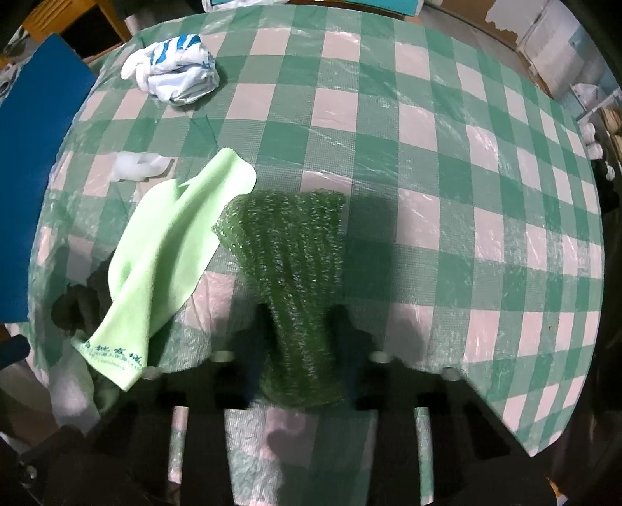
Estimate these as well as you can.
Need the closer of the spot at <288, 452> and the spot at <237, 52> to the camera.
the spot at <288, 452>

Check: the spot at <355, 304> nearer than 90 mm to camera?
no

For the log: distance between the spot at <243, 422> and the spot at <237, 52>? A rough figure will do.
268 mm

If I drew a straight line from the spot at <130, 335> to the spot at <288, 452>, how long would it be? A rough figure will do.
107 mm

